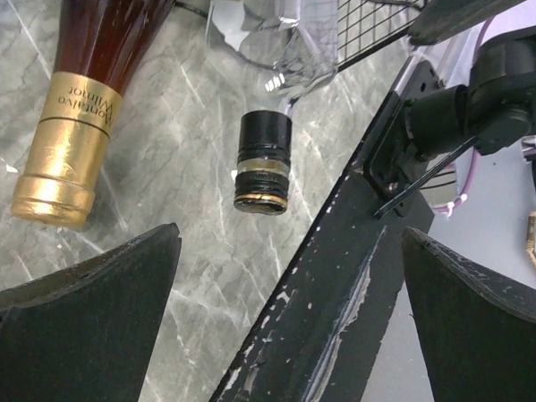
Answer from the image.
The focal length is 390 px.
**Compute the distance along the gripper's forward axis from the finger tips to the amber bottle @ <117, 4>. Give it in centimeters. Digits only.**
9.8

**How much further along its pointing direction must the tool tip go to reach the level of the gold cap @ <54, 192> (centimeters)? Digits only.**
1.4

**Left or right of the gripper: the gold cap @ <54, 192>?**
left

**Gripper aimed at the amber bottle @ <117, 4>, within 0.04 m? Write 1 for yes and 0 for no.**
0

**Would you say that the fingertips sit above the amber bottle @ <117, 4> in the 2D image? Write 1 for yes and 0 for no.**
0

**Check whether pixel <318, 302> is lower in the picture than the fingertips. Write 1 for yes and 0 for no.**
1

